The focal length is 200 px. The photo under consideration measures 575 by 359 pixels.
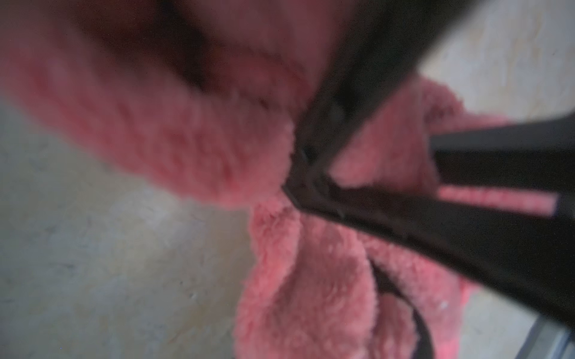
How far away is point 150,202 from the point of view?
0.257 ft

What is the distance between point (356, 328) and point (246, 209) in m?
0.060

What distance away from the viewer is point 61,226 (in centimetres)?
7.0

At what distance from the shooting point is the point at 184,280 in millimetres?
82

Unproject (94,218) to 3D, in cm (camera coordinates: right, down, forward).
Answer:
(-7.3, 0.9, 7.3)

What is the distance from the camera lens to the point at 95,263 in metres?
0.073

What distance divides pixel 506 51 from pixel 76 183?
0.863 feet

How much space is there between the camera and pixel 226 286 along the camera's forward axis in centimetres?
8.7

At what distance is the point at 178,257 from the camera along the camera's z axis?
8.1 cm

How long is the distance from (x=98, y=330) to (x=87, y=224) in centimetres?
3.6

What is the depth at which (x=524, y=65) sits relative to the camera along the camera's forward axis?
154 mm

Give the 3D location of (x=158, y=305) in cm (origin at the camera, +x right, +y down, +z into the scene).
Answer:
(-5.4, 4.2, 7.9)

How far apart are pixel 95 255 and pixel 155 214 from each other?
23 mm

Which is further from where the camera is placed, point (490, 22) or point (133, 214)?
point (490, 22)

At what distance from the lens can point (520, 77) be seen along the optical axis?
6.01 inches

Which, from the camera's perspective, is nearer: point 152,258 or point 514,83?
point 152,258
